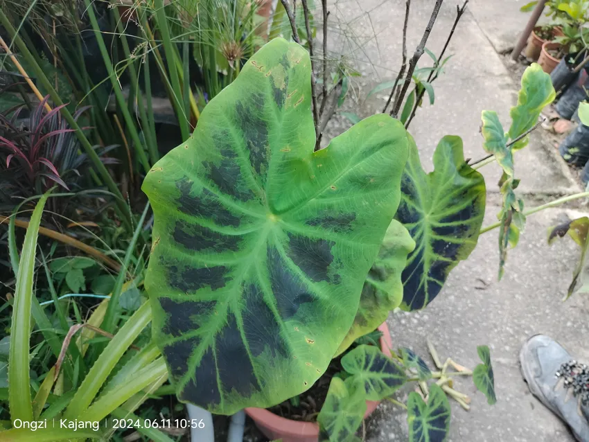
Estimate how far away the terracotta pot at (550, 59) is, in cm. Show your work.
Edge pixels: (548, 41), (548, 74)
Actual size ≈ 18.3 cm
Apparent size = 74 − 41 = 33 px
Focal length ≈ 390 px
Depth = focal length × actual size / apparent size = 390 × 18.3 / 33 = 216.3 cm
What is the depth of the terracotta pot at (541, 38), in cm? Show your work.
Edge pixels: (555, 26), (526, 59)
Actual size ≈ 25.5 cm
Apparent size = √((555 − 526)² + (59 − 26)²) = 44 px
Depth = focal length × actual size / apparent size = 390 × 25.5 / 44 = 226.0 cm
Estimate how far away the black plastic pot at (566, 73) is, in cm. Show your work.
Edge pixels: (574, 63), (554, 87)
Actual size ≈ 16.2 cm
Apparent size = √((574 − 554)² + (87 − 63)²) = 31 px
Depth = focal length × actual size / apparent size = 390 × 16.2 / 31 = 203.8 cm
